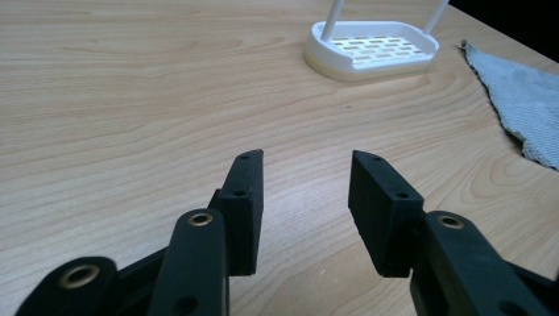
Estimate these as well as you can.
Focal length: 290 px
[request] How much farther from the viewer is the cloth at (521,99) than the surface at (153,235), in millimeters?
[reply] 194 millimeters
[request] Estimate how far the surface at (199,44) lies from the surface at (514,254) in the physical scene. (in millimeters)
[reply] 281 millimeters
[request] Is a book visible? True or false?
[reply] false
